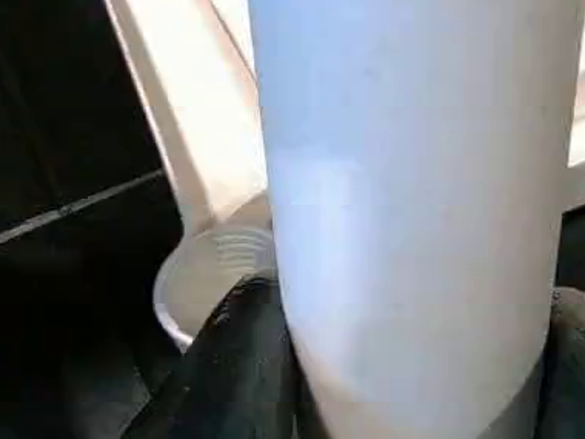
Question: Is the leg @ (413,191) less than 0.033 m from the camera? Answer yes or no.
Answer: No.

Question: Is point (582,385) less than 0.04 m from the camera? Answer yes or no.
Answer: No.

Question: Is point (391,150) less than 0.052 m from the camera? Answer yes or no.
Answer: No.

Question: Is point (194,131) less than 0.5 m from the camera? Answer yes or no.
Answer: Yes.

